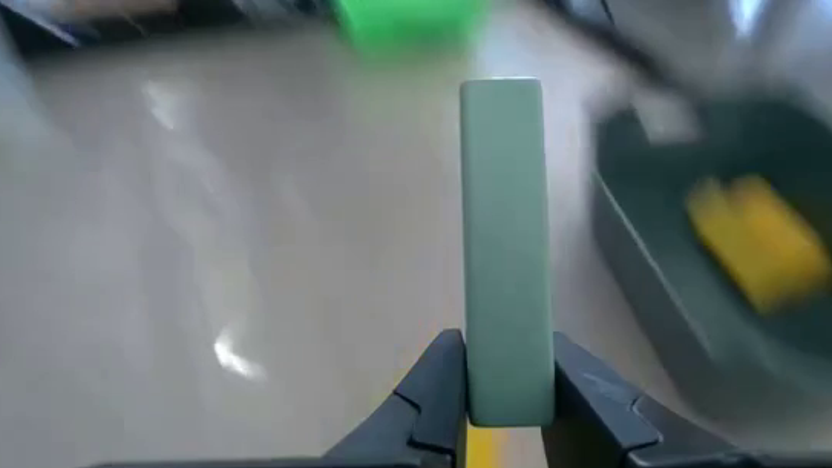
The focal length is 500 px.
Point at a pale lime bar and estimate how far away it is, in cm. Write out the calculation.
Position in the image: (503, 152)
Endpoints: (498, 81), (513, 426)
Apparent size = √((513 - 498)² + (426 - 81)²) = 345 px
Real size ≈ 5.9 cm
Depth = focal length · real size / apparent size = 500 · 5.9 / 345 = 8.6 cm
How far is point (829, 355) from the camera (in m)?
0.278
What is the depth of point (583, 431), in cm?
7.2
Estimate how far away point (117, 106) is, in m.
0.397
